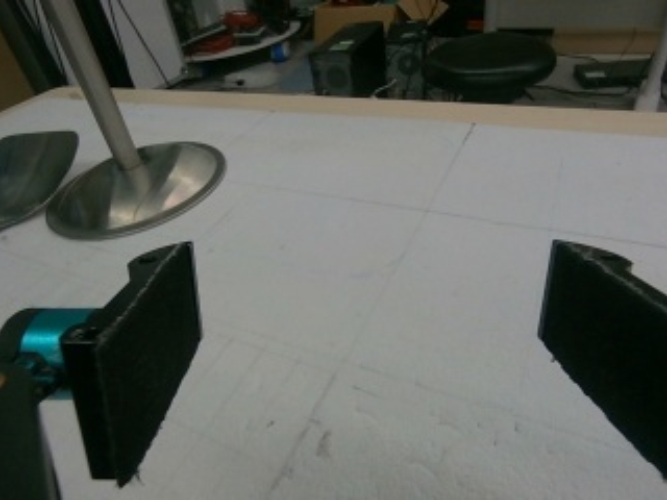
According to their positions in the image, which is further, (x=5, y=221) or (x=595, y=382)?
(x=5, y=221)

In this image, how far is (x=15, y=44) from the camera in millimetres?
1417

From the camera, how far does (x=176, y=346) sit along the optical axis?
0.289 feet

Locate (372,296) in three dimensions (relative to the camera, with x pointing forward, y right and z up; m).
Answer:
(0.237, 0.020, -0.024)

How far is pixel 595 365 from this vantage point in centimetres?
8.8

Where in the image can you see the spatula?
(15,178)

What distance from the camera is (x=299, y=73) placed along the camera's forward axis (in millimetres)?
2352

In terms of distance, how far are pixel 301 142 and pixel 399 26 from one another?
1.61 meters

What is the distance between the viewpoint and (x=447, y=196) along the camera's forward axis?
0.977 feet

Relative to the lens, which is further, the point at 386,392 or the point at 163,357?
the point at 386,392

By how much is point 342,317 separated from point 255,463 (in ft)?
0.26

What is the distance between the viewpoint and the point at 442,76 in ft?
3.52

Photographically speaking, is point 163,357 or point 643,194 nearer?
point 163,357

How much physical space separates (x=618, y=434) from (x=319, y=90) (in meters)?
1.64

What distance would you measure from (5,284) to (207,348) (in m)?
0.17

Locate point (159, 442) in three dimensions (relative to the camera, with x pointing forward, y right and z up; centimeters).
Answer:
(18.8, -7.3, -8.1)

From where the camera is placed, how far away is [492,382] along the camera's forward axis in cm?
18.9

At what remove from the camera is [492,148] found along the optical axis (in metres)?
0.34
